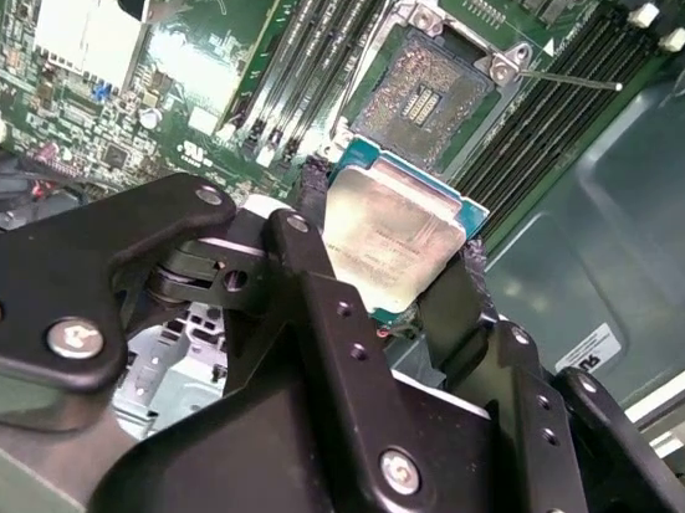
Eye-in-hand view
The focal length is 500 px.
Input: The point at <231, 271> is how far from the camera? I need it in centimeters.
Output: 10.5 centimeters.
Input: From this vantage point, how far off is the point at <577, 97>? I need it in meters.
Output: 0.250 meters.
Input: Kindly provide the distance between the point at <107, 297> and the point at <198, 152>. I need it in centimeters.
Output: 22.5 centimeters.
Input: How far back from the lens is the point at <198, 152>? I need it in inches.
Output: 11.0 inches.
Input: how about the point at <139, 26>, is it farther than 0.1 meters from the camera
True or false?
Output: True.
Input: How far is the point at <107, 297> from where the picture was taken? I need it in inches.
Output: 2.7 inches.
